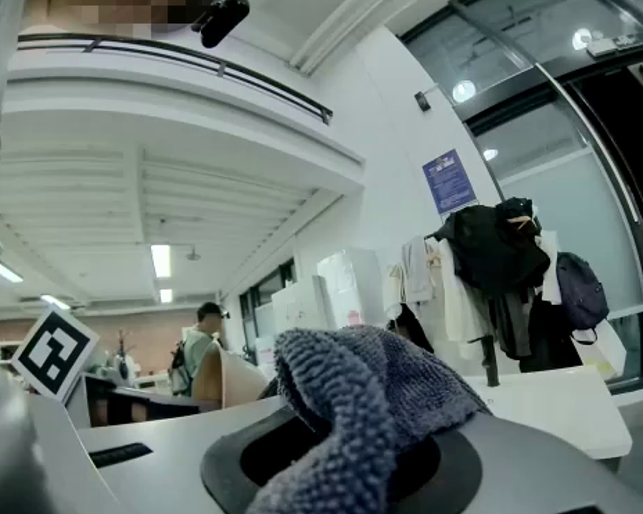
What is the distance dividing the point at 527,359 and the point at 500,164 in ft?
5.180

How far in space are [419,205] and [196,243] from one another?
2.962 m

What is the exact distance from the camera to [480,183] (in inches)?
46.58

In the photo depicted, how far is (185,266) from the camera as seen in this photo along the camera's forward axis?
11.516 ft

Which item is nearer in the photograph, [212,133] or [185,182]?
[212,133]

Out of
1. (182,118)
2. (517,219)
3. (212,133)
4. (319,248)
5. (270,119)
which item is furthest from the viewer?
(319,248)

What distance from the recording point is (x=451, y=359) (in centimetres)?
122.1

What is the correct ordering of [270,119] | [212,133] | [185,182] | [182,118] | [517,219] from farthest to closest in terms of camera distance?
[185,182]
[270,119]
[212,133]
[182,118]
[517,219]

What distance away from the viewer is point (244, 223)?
2.829 meters

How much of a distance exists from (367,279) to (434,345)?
2.428 feet

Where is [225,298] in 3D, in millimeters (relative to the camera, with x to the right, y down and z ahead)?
(-2566, 1048, 5266)

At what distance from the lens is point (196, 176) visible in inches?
71.74

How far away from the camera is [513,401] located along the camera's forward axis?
13.89 inches

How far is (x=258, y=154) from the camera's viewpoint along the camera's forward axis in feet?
4.958

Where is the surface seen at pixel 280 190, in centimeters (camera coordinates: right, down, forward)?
(-46.3, -75.2, 234.4)

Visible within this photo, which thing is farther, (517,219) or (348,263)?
(348,263)

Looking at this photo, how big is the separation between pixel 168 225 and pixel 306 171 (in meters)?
1.885

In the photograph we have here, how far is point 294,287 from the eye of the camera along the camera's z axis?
2.062 metres

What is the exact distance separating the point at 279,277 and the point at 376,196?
8.298ft

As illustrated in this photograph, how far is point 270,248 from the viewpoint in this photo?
3355 mm

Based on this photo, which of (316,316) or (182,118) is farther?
(316,316)

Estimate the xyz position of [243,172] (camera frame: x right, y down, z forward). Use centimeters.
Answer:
(-76.0, -82.5, 195.8)

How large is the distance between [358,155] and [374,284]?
1300 mm
